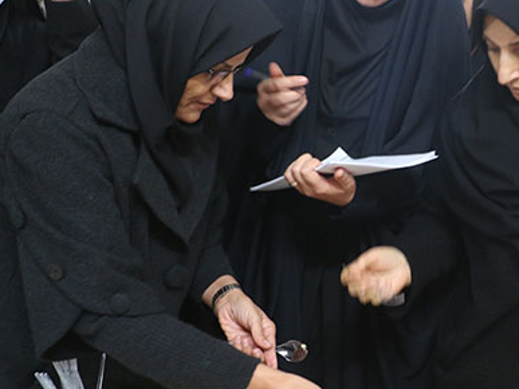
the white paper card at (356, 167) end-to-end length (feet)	1.0
